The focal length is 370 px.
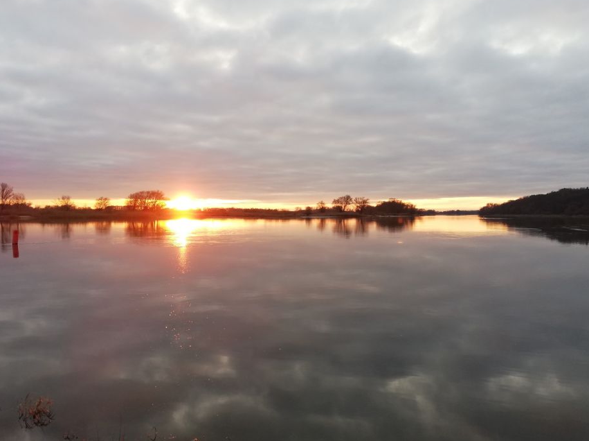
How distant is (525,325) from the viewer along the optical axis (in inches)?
376

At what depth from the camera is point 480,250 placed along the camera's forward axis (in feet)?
85.6

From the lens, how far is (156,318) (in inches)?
403

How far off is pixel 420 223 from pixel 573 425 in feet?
239

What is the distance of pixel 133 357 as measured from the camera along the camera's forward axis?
25.0 feet

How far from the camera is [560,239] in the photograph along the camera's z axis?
3514 centimetres

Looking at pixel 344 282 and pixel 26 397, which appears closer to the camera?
pixel 26 397

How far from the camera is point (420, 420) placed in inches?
212

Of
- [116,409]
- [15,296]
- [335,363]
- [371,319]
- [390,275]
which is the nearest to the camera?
[116,409]

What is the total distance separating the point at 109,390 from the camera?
628cm

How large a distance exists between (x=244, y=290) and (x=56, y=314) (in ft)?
19.1

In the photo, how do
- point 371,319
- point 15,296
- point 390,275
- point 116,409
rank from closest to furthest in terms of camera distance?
1. point 116,409
2. point 371,319
3. point 15,296
4. point 390,275

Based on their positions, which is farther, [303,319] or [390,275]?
[390,275]

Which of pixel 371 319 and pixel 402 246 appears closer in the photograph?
pixel 371 319

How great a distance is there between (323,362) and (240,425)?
2.48 metres

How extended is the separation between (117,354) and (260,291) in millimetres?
6142

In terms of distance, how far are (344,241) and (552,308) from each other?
2287 cm

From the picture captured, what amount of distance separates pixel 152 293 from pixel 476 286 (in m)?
12.3

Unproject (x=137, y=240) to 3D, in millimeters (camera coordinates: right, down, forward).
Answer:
(-14438, 1899, 33952)

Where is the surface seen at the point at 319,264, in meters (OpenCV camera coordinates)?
(1.40, 2.43, 19.96)

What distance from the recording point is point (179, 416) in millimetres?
5544

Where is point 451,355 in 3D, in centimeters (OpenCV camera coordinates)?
(330, 287, 764)

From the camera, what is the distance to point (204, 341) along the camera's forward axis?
27.7 feet
